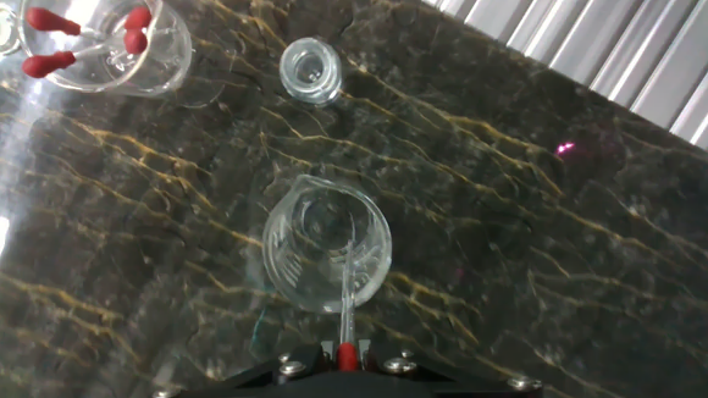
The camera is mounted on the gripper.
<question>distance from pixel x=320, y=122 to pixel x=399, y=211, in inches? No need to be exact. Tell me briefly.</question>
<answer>A straight line from pixel x=320, y=122 to pixel x=399, y=211 would be 4 in long.</answer>
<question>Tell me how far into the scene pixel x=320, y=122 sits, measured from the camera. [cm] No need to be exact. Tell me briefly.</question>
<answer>Along the camera's viewing axis, pixel x=320, y=122 is 46 cm out.</answer>
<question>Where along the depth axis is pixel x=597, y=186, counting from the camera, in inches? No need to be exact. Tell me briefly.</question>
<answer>From the lens, pixel x=597, y=186 is about 18 in away.</answer>
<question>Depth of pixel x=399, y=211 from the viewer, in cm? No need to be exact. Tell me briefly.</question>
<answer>Along the camera's viewing axis, pixel x=399, y=211 is 47 cm out.</answer>
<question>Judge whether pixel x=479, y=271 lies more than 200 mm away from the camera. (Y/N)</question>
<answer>Y</answer>
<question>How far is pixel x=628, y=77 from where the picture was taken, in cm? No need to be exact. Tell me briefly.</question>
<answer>Along the camera's viewing axis, pixel x=628, y=77 is 46 cm out.</answer>
